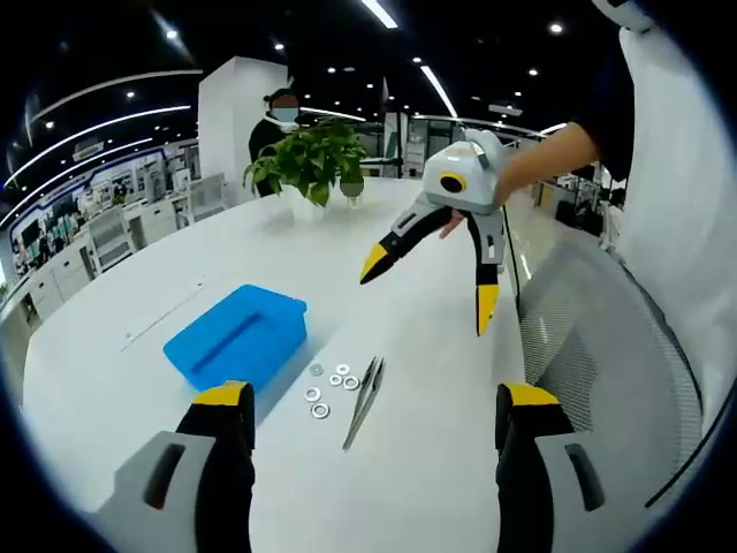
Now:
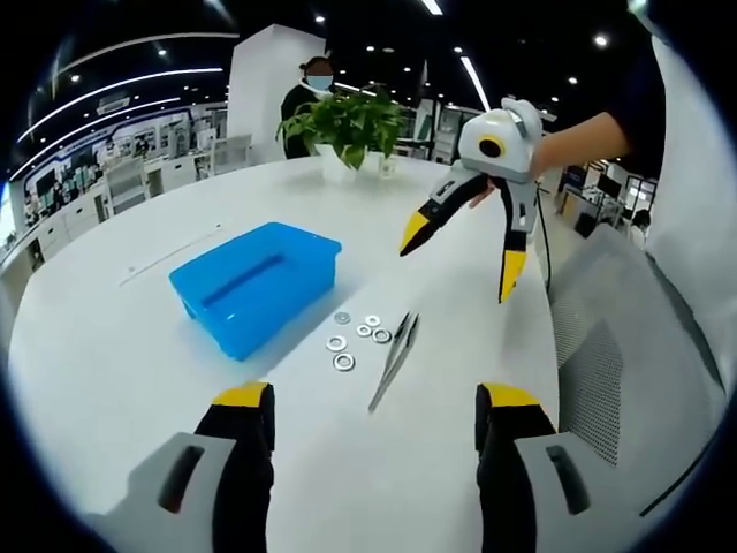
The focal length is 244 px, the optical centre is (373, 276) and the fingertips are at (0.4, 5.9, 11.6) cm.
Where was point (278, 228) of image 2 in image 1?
[251, 291]
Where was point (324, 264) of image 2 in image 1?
[294, 322]
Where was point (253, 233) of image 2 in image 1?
[230, 297]
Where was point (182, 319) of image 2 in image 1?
[176, 386]
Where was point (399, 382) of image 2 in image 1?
[369, 423]
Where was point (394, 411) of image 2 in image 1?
[365, 449]
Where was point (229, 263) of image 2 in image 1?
[213, 329]
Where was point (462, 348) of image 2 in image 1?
[428, 385]
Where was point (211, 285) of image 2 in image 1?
[199, 352]
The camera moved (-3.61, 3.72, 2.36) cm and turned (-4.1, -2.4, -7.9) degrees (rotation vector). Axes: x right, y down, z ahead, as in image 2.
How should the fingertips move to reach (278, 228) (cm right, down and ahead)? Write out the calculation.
Same point in image 1: (251, 291)
Lens distortion: too large to triangulate
Estimated depth ≈ 30.5 cm
Right of the camera ≈ -12.8 cm
Down from the camera ≈ -6.5 cm
Offset = (right, down, depth) - fingertips = (-12.8, -6.5, 30.5) - (0.4, 5.9, 11.6) = (-13.2, -12.4, 18.9) cm
Would closing now pinch that exact spot? no
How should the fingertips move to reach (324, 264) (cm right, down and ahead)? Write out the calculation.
Same point in image 1: (294, 322)
Lens distortion: too large to triangulate
Estimated depth ≈ 25.6 cm
Right of the camera ≈ -5.3 cm
Down from the camera ≈ -1.3 cm
Offset = (right, down, depth) - fingertips = (-5.3, -1.3, 25.6) - (0.4, 5.9, 11.6) = (-5.7, -7.2, 14.0) cm
Would closing now pinch that exact spot? no
